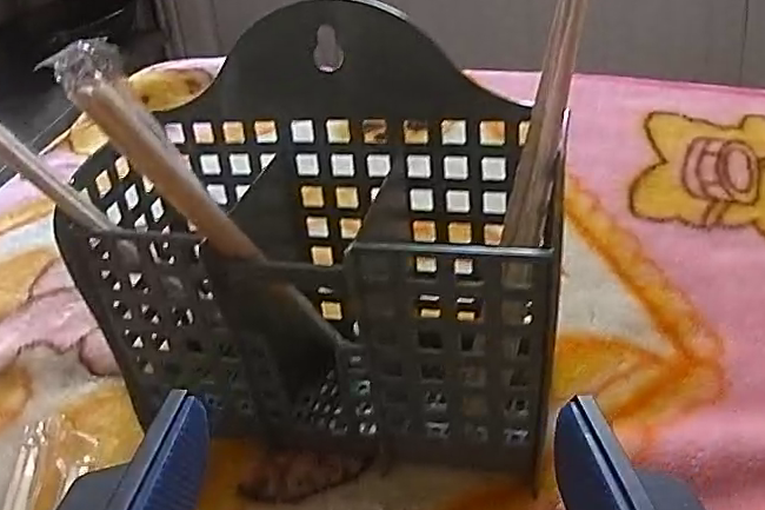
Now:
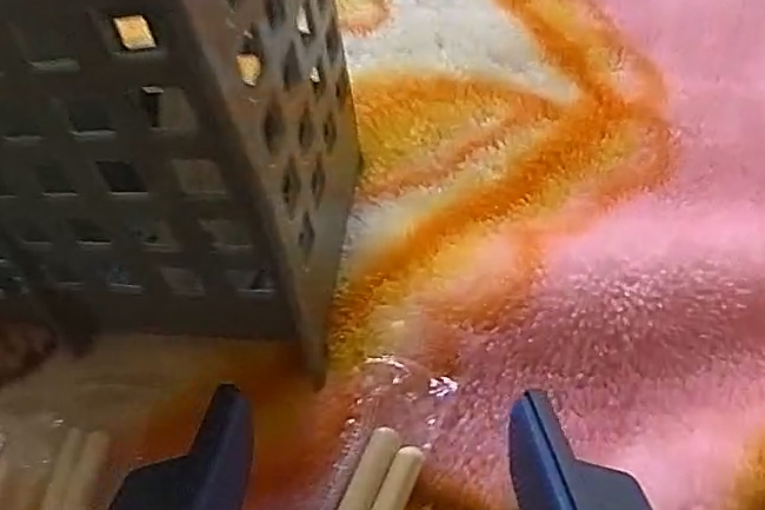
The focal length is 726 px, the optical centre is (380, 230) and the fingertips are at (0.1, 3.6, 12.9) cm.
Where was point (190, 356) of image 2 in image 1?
[459, 478]
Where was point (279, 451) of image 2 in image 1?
out of view
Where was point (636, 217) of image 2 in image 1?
[703, 419]
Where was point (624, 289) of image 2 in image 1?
[696, 454]
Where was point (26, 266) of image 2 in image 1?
[379, 417]
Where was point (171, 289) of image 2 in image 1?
[466, 438]
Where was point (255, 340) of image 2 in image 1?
[499, 472]
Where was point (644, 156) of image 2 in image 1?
[709, 387]
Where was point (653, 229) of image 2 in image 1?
[712, 425]
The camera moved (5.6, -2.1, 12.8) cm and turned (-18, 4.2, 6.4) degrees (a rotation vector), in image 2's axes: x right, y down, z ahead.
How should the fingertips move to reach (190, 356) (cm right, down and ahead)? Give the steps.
Same point in image 1: (459, 478)
Lens distortion: small
With the camera's turn undone = (459, 478) rotated by (18, -4.2, -6.4) degrees = (416, 234)
Disparity in x = 416 - 190 = 226 px
Pixels from centre = 416 - 380 = 36 px
Depth = (focal length * move right - pixels from centre * move ahead) / disparity = (726 * 5.6 - 36 * 12.8) / 226 = (4065.6 - 460.8) / 226 = 3604.8 / 226 = 16.0 cm
Right of the camera ~ -4.4 cm
Down from the camera ~ 2.9 cm
Offset = (right, down, depth) - fingertips = (-4.4, 2.9, 16.0) - (0.1, 3.6, 12.9) = (-4.5, -0.7, 3.1) cm
Between the fingers? no
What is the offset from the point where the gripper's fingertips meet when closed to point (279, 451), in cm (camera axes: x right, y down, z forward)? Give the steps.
Same point in image 1: out of view, so can't triangulate
Depth ~ 13.5 cm
Right of the camera ~ -2.0 cm
Down from the camera ~ 4.3 cm
Offset = (right, down, depth) - fingertips = (-2.0, 4.3, 13.5) - (0.1, 3.6, 12.9) = (-2.1, 0.7, 0.6) cm
Between the fingers? maybe
